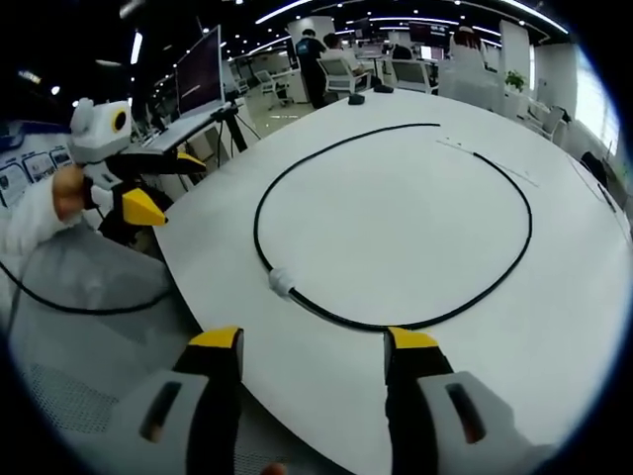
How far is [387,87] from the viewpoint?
29.64 inches

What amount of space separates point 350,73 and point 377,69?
1130 mm

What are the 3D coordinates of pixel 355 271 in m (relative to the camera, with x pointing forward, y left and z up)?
(0.234, -0.045, -0.037)

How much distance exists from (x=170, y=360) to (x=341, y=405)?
19.4cm

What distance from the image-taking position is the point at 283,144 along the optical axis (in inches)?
19.91

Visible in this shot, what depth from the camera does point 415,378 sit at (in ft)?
0.196

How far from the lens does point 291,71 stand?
119.73 inches

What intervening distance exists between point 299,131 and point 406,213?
433 millimetres

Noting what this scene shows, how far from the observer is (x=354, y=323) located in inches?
7.65

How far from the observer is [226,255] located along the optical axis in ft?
0.952

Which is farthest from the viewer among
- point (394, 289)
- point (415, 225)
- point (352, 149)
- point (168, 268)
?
point (352, 149)

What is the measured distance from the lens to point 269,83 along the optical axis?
3399mm

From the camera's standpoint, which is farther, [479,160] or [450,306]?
[479,160]

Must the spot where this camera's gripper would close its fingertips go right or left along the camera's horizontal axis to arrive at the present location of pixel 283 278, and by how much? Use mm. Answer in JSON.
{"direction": "left", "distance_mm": 42}

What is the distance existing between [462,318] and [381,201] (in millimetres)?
200

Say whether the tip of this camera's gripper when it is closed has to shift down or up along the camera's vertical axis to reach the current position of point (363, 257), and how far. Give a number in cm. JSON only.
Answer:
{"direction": "up", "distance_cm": 4.0}

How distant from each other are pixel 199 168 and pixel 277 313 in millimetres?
222

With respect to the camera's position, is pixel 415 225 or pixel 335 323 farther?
pixel 415 225

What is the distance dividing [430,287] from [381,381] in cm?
11.2

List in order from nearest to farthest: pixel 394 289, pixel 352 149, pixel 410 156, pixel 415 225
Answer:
pixel 394 289
pixel 415 225
pixel 410 156
pixel 352 149

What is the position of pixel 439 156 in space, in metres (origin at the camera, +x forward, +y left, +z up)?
(0.356, -0.257, 0.172)

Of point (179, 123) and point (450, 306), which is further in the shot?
point (179, 123)

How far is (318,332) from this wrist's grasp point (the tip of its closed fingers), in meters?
0.078

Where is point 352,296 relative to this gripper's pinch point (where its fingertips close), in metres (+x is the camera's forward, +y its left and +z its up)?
(0.090, -0.035, 0.001)

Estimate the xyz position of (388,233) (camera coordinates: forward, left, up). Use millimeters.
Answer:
(260, -93, 8)

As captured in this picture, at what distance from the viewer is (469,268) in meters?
0.200

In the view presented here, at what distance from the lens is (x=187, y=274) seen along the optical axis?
280 millimetres
